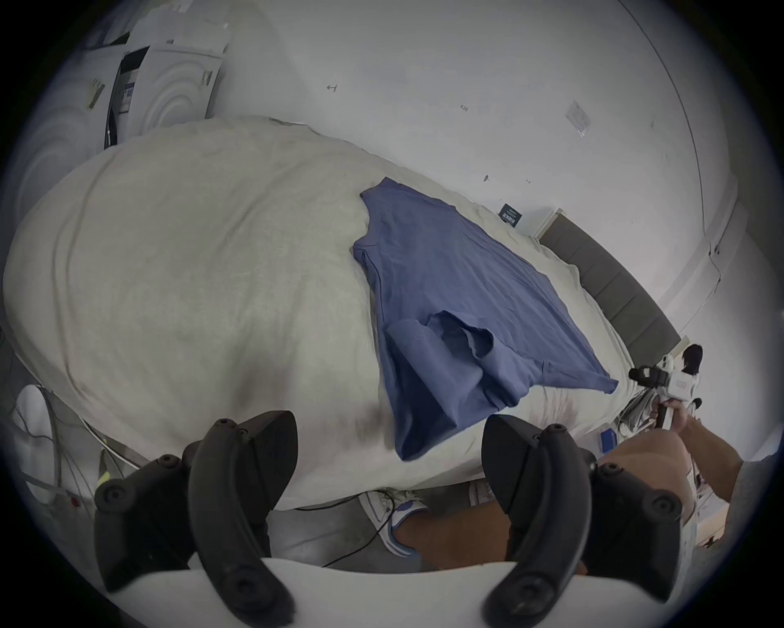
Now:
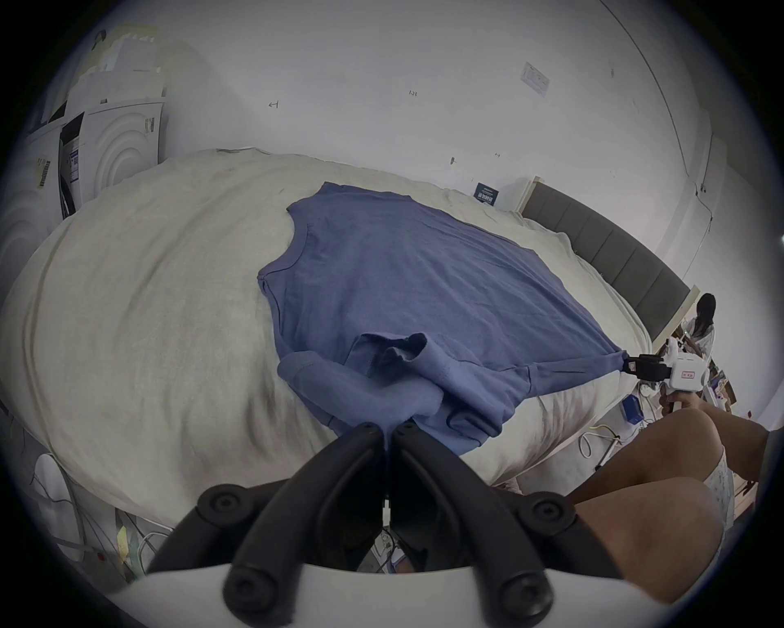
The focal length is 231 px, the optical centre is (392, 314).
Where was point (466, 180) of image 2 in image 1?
[494, 199]
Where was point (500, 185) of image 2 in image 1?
[524, 209]
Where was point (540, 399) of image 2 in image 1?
[545, 388]
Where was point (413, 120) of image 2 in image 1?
[458, 133]
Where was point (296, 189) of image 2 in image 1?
[357, 177]
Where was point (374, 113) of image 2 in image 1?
[424, 118]
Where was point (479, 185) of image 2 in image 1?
[505, 206]
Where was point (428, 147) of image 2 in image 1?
[466, 161]
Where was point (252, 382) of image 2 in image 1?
[360, 327]
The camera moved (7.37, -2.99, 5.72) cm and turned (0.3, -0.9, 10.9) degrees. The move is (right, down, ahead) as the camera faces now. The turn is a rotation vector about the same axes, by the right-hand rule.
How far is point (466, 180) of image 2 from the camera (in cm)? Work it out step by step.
Same point in image 1: (494, 199)
Lens distortion: too large to triangulate
Depth by eye ~ 118.5 cm
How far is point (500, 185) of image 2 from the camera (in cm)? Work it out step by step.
Same point in image 1: (524, 209)
Lens distortion: too large to triangulate
Depth by eye ~ 123.2 cm
